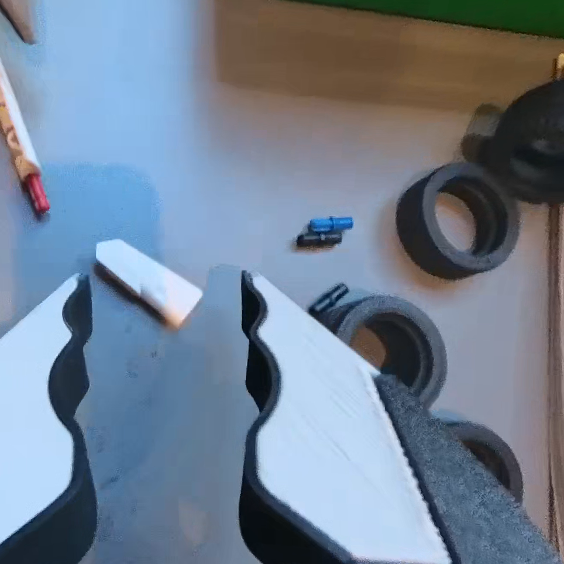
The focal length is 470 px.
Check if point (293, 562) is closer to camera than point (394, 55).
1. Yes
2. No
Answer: 1
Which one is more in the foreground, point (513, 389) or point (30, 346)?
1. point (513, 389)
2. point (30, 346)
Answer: 2
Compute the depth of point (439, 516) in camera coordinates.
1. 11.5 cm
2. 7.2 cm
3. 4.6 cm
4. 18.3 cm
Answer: 2
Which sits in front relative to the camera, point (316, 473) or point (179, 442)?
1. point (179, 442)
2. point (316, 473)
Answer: 2
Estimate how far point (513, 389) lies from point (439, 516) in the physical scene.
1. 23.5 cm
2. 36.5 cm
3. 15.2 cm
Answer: 3
